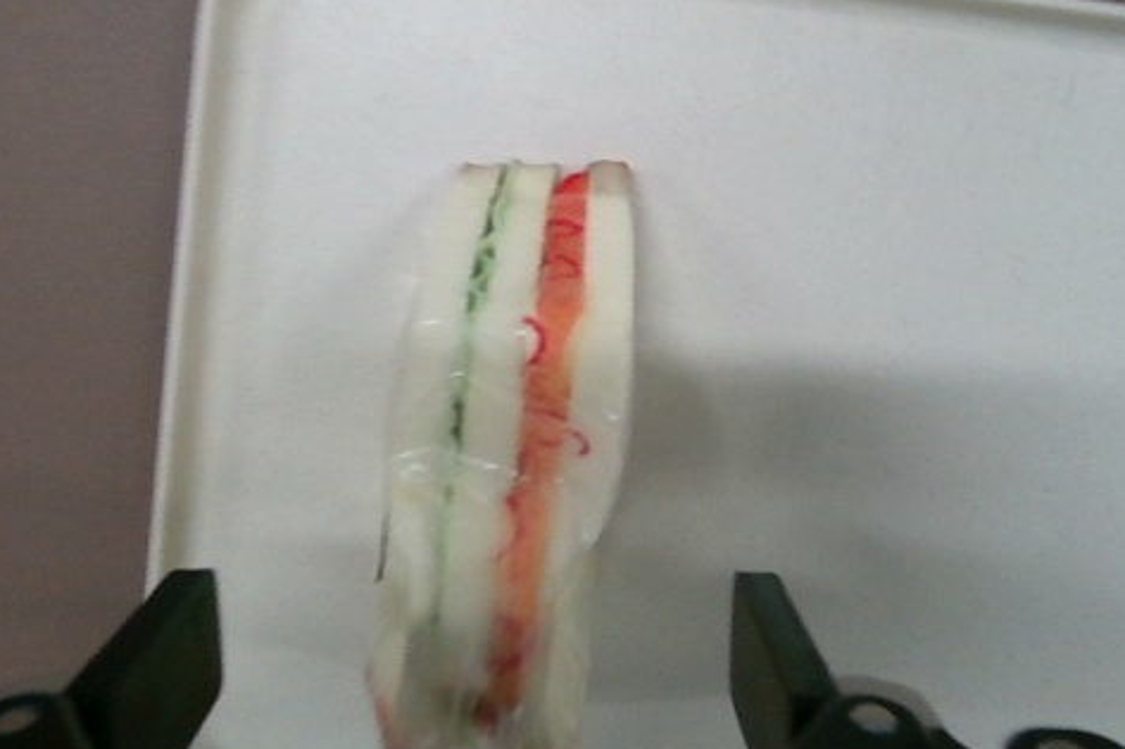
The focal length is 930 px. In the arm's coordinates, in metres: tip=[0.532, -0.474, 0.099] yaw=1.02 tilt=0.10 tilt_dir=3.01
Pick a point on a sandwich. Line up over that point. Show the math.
Sandwich: pixel (510, 452)
Where the gripper would land: (490, 562)
Gap right in the image ≈ 0.003 m
Gap up in the image ≈ 0.018 m
Image right, in the arm's axes = (cos(yaw), sin(yaw)) = (cos(1.02), sin(1.02)) = (0.523, 0.852)
Image up, in the arm's axes = (-sin(yaw), cos(yaw)) = (-0.852, 0.523)
Move = gap right * image right + gap up * image up = 0.003 * (0.523, 0.852) + 0.018 * (-0.852, 0.523) = (-0.014, 0.012) m
New position = tip + move = (0.532, -0.474) + (-0.014, 0.012) = (0.518, -0.462) m
Length of the move = sqrt((-0.014)^2 + 0.012^2) = 0.018 m
Already lined up (within 0.02 m)? 0.018 < 0.02, so yes
